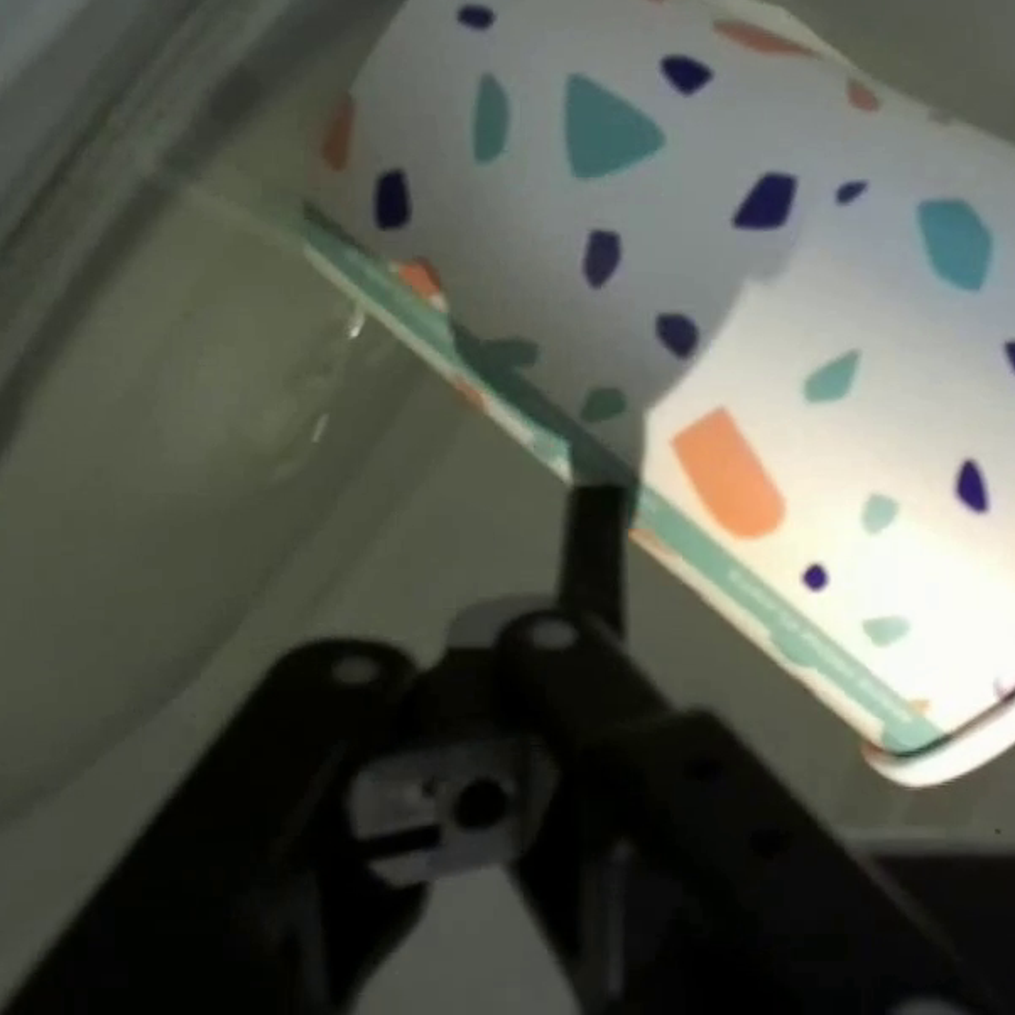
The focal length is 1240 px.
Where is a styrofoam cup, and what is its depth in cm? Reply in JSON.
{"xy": [737, 255], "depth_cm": 14.3}
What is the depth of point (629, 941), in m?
0.099
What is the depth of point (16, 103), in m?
0.113
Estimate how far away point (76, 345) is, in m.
0.144
